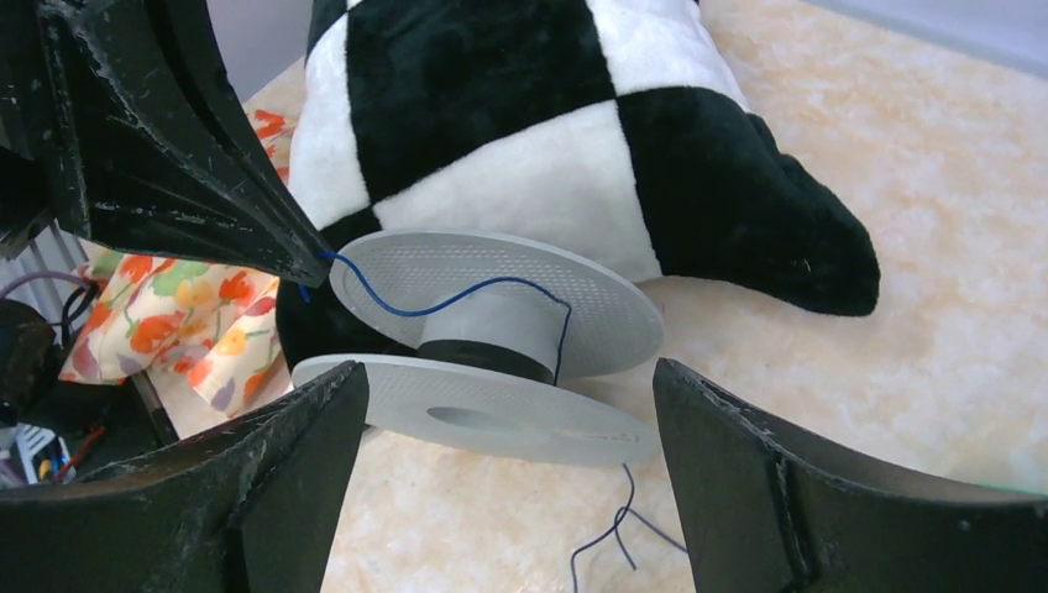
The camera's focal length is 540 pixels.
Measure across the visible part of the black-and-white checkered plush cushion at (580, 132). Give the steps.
Actual size: about 32.0 cm
Edge pixels: (307, 96), (796, 161)
Size in pixels = sqrt((796 - 307)^2 + (161 - 96)^2) = 493 px
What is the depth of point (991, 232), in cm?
37.7
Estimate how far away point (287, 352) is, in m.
0.396
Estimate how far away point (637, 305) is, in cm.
27.2
